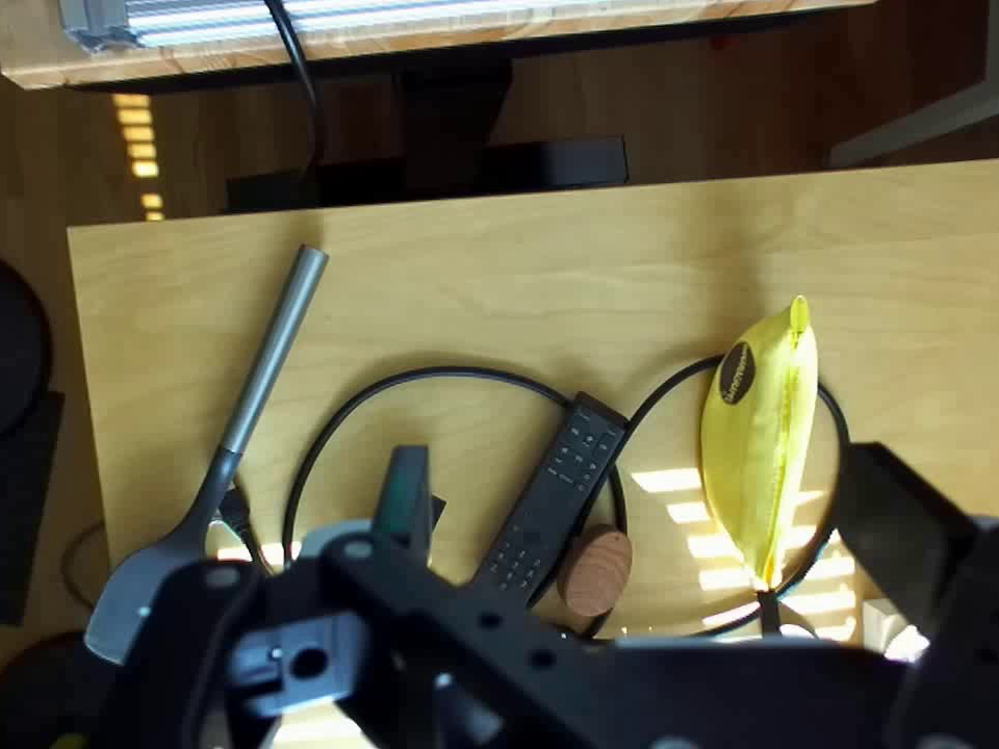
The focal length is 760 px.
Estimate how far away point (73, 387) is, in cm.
130.6
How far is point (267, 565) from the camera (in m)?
0.57
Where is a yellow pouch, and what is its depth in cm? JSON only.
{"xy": [756, 438], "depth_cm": 57.2}
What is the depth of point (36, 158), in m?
1.29
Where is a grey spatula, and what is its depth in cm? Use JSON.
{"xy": [255, 396], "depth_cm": 54.9}
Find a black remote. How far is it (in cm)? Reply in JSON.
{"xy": [554, 498], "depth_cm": 57.5}
